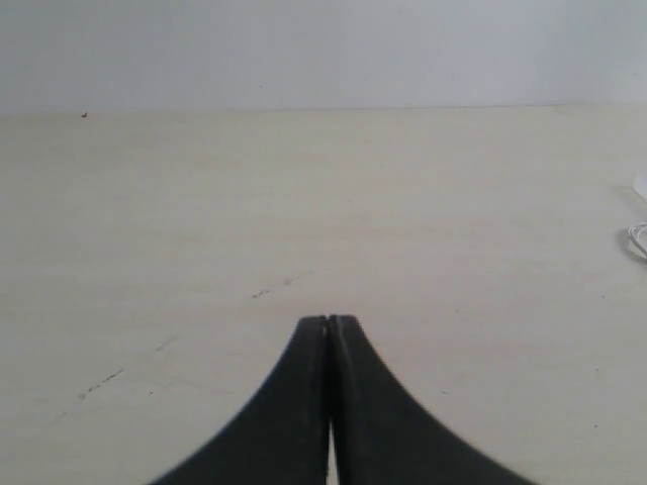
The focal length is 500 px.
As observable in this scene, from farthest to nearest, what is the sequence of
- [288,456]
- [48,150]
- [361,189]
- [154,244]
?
1. [48,150]
2. [361,189]
3. [154,244]
4. [288,456]

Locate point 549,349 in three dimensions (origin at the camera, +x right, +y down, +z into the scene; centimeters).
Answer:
(15.7, 8.9, 34.6)

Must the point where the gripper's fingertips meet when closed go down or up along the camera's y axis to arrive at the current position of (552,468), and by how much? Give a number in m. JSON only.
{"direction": "down", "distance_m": 0.106}

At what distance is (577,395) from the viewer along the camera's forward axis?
31.6 cm

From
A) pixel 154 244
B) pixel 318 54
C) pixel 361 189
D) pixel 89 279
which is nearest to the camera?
pixel 89 279

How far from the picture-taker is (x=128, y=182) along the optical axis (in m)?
0.523

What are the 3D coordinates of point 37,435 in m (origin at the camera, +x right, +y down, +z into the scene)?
(-0.165, 0.126, 0.293)

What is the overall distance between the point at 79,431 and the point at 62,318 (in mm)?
101

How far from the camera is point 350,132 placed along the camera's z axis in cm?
62.3

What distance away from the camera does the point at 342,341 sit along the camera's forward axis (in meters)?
0.101

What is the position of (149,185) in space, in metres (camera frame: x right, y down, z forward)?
(-0.179, -0.035, 0.518)

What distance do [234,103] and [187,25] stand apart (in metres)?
0.109

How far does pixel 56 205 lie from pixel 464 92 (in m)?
0.515

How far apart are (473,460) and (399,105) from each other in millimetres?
653

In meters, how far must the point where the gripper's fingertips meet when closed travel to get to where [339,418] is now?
0.032

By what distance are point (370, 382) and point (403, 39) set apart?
61.0 cm

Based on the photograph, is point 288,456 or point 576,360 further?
point 576,360

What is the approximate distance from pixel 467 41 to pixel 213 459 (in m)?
0.660

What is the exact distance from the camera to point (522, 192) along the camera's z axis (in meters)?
0.510

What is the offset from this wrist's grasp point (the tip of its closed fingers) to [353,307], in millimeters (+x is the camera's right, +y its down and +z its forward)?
(22, 35, 257)

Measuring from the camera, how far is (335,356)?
96 mm

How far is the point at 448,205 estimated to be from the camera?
49.1 cm

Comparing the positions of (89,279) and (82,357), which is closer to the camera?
(82,357)

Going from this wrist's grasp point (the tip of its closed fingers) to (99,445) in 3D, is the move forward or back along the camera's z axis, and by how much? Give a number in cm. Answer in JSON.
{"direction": "forward", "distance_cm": 16.9}

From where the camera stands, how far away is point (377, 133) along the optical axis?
2.035 ft

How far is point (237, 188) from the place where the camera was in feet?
1.690

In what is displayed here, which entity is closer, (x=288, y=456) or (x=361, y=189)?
(x=288, y=456)
